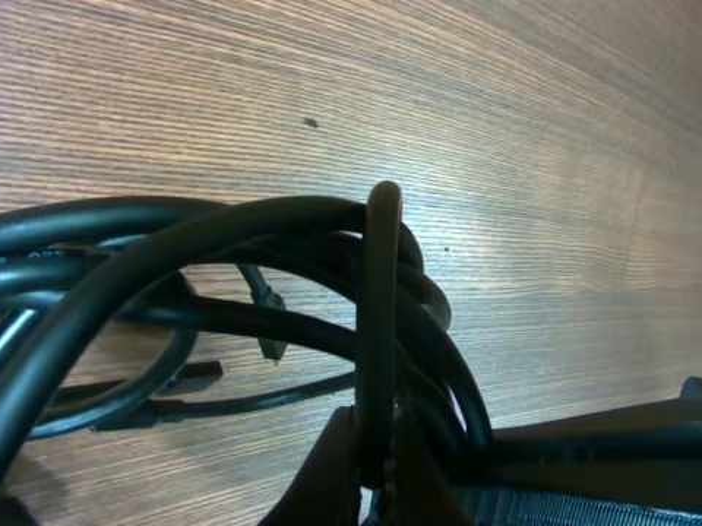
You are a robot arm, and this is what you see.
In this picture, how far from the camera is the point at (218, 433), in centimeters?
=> 20.4 centimeters
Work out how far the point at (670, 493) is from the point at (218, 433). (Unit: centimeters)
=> 16.9 centimeters
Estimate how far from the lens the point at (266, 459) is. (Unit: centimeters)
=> 21.8 centimeters
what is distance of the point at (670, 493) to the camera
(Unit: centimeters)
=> 8.2 centimeters
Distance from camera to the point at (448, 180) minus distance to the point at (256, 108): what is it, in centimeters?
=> 6.2 centimeters
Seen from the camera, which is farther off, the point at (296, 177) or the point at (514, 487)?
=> the point at (296, 177)
